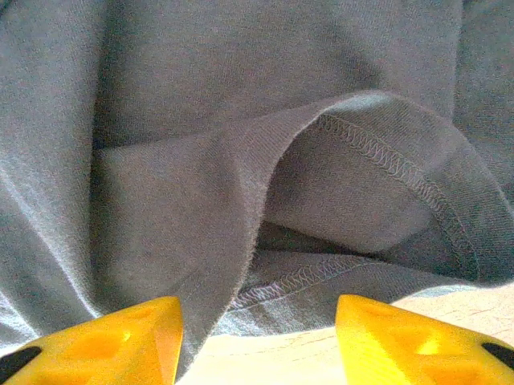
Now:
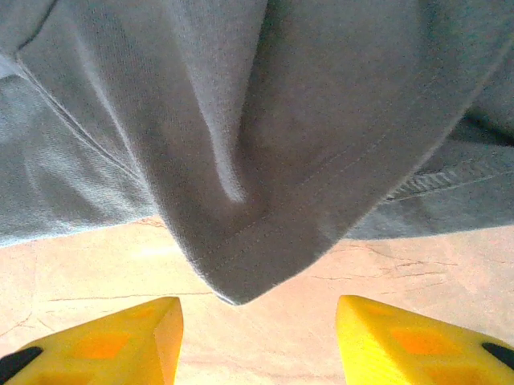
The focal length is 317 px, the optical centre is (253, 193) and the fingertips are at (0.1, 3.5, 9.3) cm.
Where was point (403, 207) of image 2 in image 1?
[252, 313]
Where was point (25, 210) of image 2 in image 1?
out of view
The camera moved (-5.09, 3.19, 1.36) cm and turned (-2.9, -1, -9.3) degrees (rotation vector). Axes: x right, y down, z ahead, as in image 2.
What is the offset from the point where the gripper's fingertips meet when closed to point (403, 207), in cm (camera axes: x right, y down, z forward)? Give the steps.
Match in image 1: (252, 313)
Lens distortion: small
Without the rotation = (252, 313) rotated by (2.9, 1, 9.3) degrees = (240, 294)
Disparity in x = 240 - 403 = -163 px
Pixels from centre = 240 - 253 = -13 px
Depth = (focal length × move right - pixels from centre × move ahead) / disparity = (317 × (-5.09) - (-13) × 1.36) / (-163) = (-1613.53 - (-17.68)) / (-163) = -1595.85 / (-163) = 9.8 cm
Right of the camera = (x - centre x) × depth / focal length = (403 - 253) × 9.8 / 317 = 4.6 cm
Down from the camera = (y - centre y) × depth / focal length = (207 - 193) × 9.8 / 317 = 0.4 cm
Offset = (right, down, depth) - fingertips = (4.6, 0.4, 9.8) - (0.1, 3.5, 9.3) = (4.5, -3.1, 0.5) cm
Between the fingers? no
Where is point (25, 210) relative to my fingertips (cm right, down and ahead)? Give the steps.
Match in image 1: out of view, so can't triangulate
Depth ≈ 14.4 cm
Right of the camera = (x - centre x) × depth / focal length = (25 - 253) × 14.4 / 317 = -10.4 cm
Down from the camera = (y - centre y) × depth / focal length = (210 - 193) × 14.4 / 317 = 0.8 cm
Offset = (right, down, depth) - fingertips = (-10.4, 0.8, 14.4) - (0.1, 3.5, 9.3) = (-10.5, -2.7, 5.1) cm
Between the fingers? no
